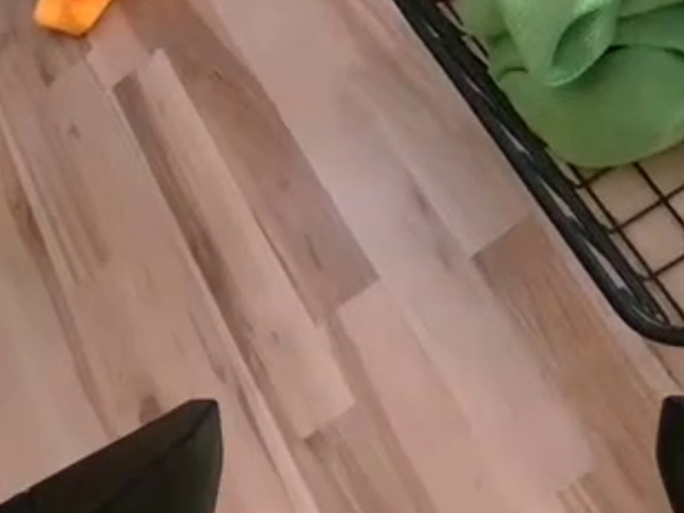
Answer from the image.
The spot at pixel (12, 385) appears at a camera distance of 18.0 in.
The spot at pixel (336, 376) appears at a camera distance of 14.8 in.
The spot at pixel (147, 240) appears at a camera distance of 17.8 in.
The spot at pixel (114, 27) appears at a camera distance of 20.6 in.
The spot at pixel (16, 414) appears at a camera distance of 17.7 in.
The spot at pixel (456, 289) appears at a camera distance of 14.4 in.
